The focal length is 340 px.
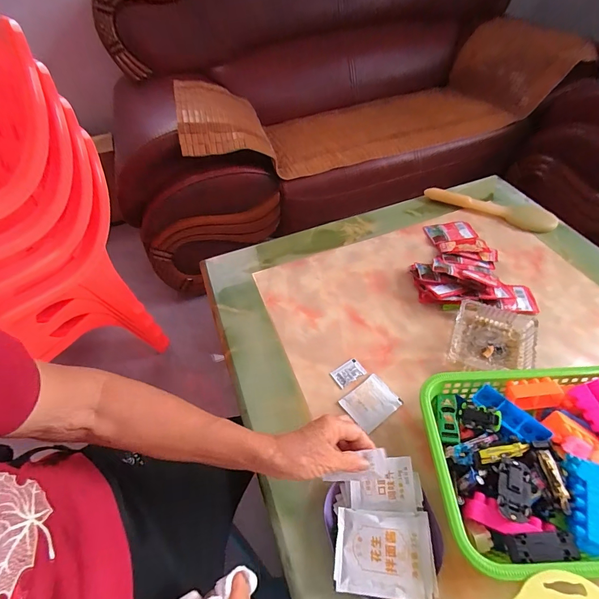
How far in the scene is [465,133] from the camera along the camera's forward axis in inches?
49.57

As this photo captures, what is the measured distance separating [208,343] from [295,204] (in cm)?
58.0

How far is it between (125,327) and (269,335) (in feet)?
1.992

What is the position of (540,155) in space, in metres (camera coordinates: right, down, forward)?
(0.855, -0.511, 1.215)

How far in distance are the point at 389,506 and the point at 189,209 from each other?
38.69 inches

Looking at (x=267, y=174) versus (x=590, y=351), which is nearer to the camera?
(x=590, y=351)

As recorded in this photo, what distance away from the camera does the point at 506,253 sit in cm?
71.9

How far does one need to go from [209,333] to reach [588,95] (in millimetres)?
1514

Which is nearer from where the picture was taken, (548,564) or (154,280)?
(548,564)

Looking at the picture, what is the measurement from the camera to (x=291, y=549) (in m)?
0.427

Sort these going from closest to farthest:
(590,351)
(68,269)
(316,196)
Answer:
(590,351) → (68,269) → (316,196)

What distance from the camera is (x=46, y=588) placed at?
0.234m

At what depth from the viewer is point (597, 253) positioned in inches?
27.21

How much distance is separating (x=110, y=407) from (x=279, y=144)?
46.29 inches

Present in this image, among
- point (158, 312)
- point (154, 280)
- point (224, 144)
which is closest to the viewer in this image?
point (224, 144)

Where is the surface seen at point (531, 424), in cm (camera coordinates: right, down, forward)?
(29.0, 15.7, 42.8)

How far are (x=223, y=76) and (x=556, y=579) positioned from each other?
1.610 meters

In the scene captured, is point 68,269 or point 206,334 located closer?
point 68,269

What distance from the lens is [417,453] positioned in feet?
1.586

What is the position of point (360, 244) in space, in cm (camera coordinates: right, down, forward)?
(13.7, -12.3, 76.9)

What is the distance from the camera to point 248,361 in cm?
60.1

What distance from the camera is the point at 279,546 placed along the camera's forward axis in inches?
17.05

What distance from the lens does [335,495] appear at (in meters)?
0.449
